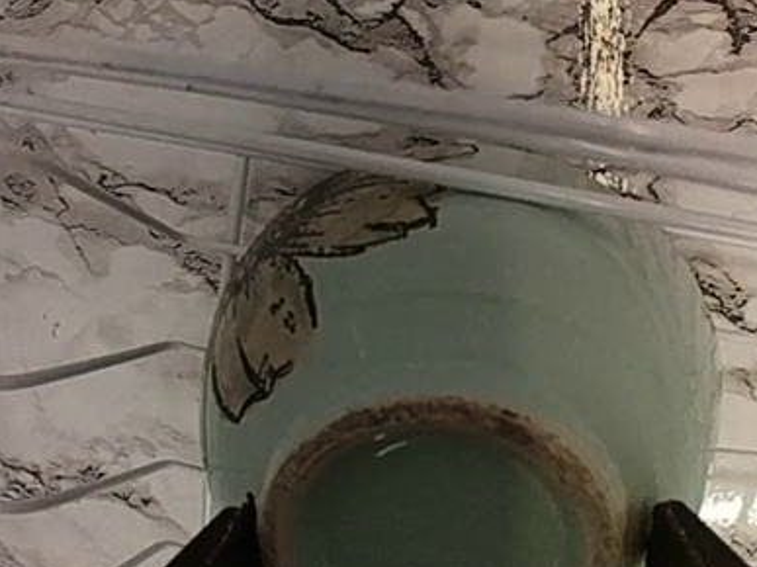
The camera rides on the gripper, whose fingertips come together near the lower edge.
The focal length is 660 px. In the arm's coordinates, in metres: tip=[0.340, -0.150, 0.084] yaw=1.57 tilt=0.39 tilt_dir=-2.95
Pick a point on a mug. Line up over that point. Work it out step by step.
Mug: pixel (462, 390)
Spot straight below the gripper: (453, 542)
Offset right in the image ≈ 0.003 m
Offset up in the image ≈ 0.029 m
Image right, in the arm's axes = (cos(yaw), sin(yaw)) = (cos(1.57), sin(1.57)) = (0.001, 1.000)
Image up, in the arm's axes = (-sin(yaw), cos(yaw)) = (-1.000, 0.001)
Move = offset right × image right + offset up × image up = 0.003 × (0.001, 1.000) + 0.029 × (-1.000, 0.001) = (-0.029, 0.003) m
Goal = tip + move = (0.340, -0.150) + (-0.029, 0.003) = (0.311, -0.147) m
Length of the move = √((-0.029)² + 0.003²) = 0.029 m
Lined up to begin with (within 0.02 m)? 0.029 ≥ 0.02, so no
